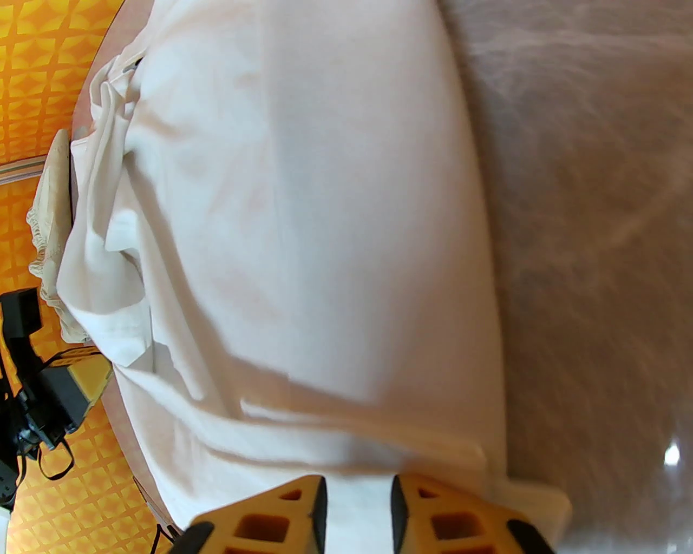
Along the viewing direction, how far away is pixel (x=253, y=193) (m)? Answer in a sentence.
Answer:
Along the camera's viewing axis, pixel (x=253, y=193) is 0.111 metres out.
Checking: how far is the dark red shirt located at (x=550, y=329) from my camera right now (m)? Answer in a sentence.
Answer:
I can't answer that: there isn't a dark red shirt in the photo.
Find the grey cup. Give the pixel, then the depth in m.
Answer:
I can't spot any grey cup.
So how far away from us is pixel (x=540, y=500) in this picture (m)? Answer in a sentence.
Answer:
Relative to the camera, pixel (x=540, y=500) sits at a depth of 0.074 metres.
Pixel (x=451, y=76) and the shirt located at (x=325, y=216): distance (m)? Answer in a sentence.
Answer:
The distance of pixel (x=451, y=76) from the shirt located at (x=325, y=216) is about 0.049 metres.
